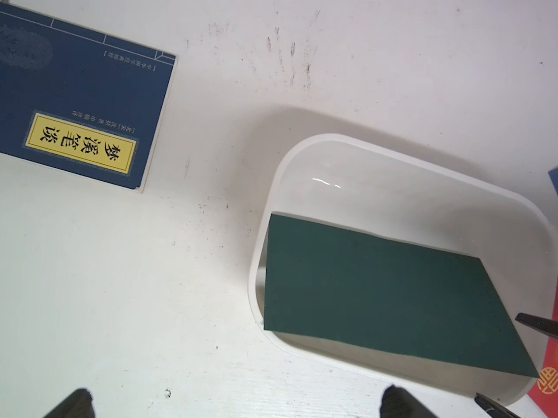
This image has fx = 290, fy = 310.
To place the green envelope at the yellow label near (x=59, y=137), the robot would have to move it horizontally to the left in the image.
Vertical direction in the photo, the green envelope to the yellow label: up.
